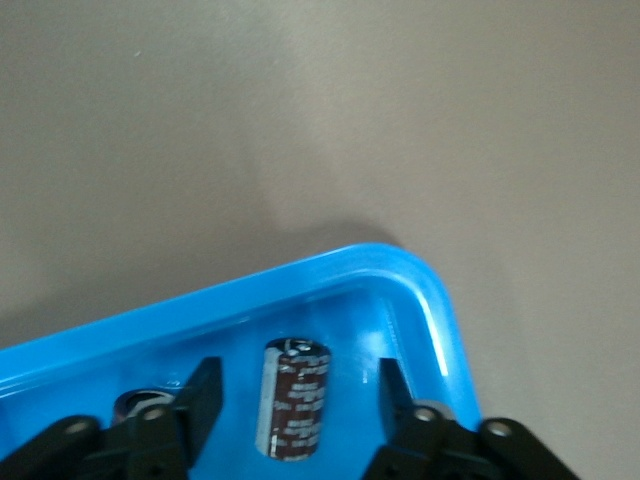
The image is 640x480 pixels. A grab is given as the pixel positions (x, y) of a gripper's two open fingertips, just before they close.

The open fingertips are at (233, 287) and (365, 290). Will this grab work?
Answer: No

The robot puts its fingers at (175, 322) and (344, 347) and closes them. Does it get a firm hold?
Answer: No

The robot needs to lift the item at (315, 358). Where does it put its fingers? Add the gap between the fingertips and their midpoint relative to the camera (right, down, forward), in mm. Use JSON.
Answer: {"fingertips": [[238, 383], [346, 394]], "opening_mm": 51, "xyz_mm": [-14, 68, 182]}

